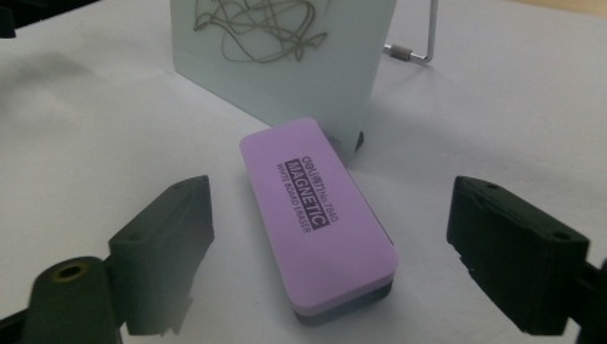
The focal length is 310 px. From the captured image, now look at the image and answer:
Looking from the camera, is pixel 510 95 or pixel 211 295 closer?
pixel 211 295

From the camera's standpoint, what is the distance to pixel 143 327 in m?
0.068

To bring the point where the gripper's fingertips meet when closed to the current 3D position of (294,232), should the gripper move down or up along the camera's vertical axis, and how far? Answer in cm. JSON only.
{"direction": "down", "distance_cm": 2.2}

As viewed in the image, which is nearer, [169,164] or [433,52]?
[169,164]

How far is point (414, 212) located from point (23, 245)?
0.767 ft

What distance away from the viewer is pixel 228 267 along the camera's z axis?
166 millimetres

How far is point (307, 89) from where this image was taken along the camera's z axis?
0.201 meters

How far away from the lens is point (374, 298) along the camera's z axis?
0.483 feet

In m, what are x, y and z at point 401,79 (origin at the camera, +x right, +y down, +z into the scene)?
(0.082, -0.077, 0.260)

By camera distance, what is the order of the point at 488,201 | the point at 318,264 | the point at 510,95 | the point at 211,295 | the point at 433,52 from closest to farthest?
the point at 488,201
the point at 318,264
the point at 211,295
the point at 510,95
the point at 433,52

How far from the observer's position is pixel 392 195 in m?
0.185

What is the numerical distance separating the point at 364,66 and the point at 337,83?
0.068 feet

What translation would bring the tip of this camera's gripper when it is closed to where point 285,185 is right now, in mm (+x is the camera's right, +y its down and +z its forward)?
(-18, 1, 50)

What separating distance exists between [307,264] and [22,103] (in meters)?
0.332

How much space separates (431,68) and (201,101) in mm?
200

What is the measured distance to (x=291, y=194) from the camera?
0.158m

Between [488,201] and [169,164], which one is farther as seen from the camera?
[169,164]

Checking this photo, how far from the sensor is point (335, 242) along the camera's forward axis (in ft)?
0.454

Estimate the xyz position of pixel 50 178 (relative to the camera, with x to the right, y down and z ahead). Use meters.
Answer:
(-0.183, 0.005, 0.224)

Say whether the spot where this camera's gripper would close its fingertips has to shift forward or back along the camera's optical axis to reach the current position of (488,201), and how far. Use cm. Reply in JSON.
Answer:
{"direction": "back", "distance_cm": 3.2}

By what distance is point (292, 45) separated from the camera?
0.198 m

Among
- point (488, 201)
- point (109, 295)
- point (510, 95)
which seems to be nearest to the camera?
point (109, 295)

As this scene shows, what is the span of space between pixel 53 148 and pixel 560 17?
46.7 cm

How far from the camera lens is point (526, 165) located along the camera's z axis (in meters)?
0.190

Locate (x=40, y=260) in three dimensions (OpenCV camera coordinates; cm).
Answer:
(-15.3, 5.1, 18.0)

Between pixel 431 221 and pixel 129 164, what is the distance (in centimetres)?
20.7

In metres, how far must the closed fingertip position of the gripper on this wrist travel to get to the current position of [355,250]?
0.039
